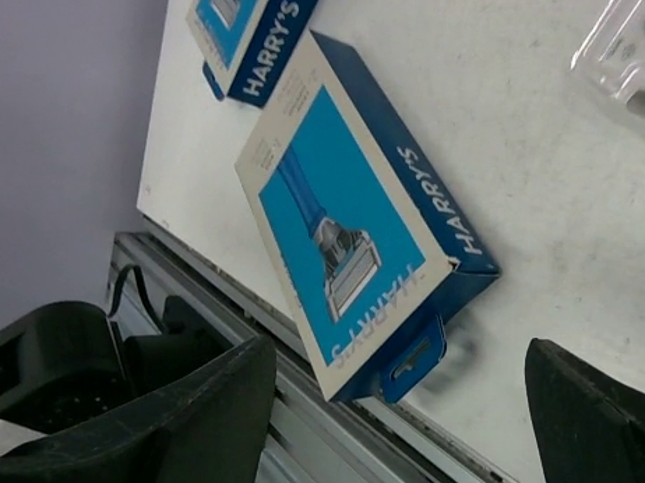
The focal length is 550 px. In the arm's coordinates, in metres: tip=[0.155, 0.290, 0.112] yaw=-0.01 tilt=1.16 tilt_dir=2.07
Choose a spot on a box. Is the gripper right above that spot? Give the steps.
Box: at (377, 254)
Spot straight below the gripper: (594, 330)
Offset right in the picture ≈ -0.095 m
Offset up in the picture ≈ 0.035 m
Picture right, in the arm's axes = (cos(yaw), sin(yaw)) = (cos(-0.01), sin(-0.01)) = (1.000, -0.010)
Picture up, in the arm's axes = (-sin(yaw), cos(yaw)) = (0.010, 1.000)
Move = offset right × picture right + offset up × picture up = -0.095 × (1.000, -0.010) + 0.035 × (0.010, 1.000) = (-0.095, 0.036) m
Goal = tip + move = (0.155, 0.290) + (-0.095, 0.036) = (0.060, 0.326) m
Distance to move = √((-0.095)² + 0.036²) = 0.102 m
Lined up (within 0.02 m)? 0.102 ≥ 0.02, so no
